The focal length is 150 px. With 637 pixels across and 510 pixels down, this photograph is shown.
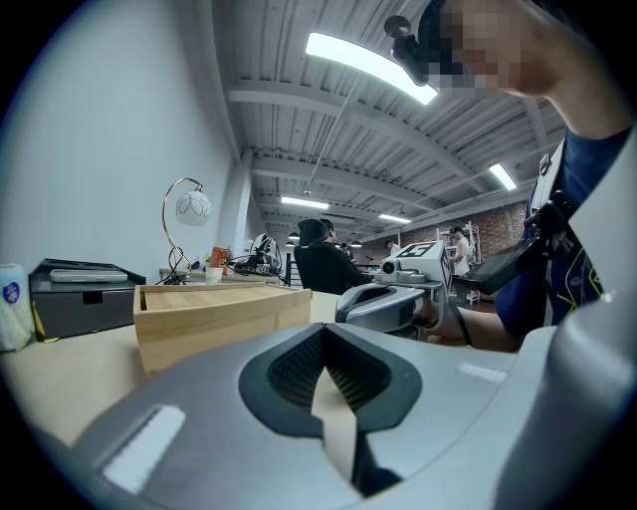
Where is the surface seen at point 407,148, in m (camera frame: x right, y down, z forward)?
(1.489, -1.790, 2.046)

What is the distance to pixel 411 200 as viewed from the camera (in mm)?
3287

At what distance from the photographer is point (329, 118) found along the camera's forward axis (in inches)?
64.62

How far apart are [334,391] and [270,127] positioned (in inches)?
112.40

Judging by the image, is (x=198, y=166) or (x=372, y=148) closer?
(x=198, y=166)

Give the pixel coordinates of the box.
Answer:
[218, 313]

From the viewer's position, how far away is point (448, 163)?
1788mm

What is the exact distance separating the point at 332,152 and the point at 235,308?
9.790 ft

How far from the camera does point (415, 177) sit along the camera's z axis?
2.809 meters

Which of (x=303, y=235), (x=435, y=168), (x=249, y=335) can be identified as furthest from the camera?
(x=435, y=168)

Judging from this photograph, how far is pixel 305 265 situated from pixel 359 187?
2.558 m

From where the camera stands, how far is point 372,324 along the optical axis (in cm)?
12.1

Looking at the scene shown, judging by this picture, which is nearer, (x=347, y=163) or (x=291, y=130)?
(x=291, y=130)

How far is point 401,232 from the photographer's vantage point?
5.058 m

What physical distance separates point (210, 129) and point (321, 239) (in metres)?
2.030

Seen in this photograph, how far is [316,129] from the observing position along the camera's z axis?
6.160 ft

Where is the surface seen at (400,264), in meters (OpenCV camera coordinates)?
(0.115, 0.016, 0.199)

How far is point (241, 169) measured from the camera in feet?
7.538
